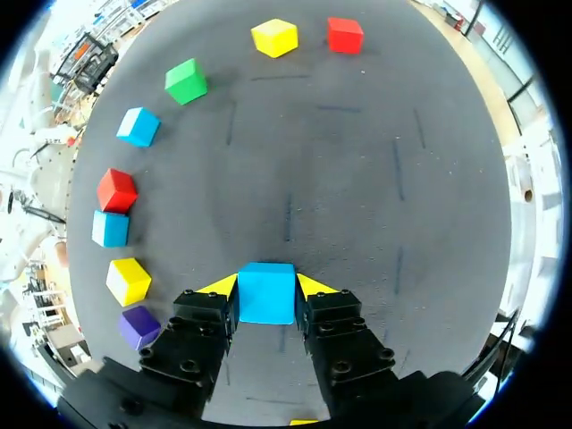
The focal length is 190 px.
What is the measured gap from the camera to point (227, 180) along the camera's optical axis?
0.132 m

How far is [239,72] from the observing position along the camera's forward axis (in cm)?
14.5

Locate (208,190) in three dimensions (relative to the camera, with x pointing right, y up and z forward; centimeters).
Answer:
(-4.9, 1.3, 13.4)

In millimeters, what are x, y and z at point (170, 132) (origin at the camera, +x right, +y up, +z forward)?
(-99, 72, 149)

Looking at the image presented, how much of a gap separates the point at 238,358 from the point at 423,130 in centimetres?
23.9

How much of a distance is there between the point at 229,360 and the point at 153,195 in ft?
0.515

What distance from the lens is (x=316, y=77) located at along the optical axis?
0.131 metres

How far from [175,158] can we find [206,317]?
133 mm

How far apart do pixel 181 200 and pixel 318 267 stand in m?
0.113

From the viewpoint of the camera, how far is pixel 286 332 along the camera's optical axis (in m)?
0.112

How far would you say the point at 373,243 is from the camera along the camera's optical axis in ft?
0.359

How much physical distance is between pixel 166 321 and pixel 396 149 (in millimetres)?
237

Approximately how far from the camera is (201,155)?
13.9 centimetres

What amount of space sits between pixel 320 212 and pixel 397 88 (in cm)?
13.6

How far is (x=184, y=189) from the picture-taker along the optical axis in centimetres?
13.8

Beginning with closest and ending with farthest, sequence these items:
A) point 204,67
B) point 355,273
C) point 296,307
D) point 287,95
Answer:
1. point 296,307
2. point 355,273
3. point 287,95
4. point 204,67

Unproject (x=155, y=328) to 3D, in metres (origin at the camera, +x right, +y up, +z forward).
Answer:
(-0.108, -0.109, 0.121)

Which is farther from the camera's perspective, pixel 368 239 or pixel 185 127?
pixel 185 127

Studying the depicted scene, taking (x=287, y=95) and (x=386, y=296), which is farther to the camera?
(x=287, y=95)

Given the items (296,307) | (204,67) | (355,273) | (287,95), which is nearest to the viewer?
(296,307)

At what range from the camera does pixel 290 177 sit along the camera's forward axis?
0.124 meters

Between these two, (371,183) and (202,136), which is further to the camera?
(202,136)

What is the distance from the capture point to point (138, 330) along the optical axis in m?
0.104
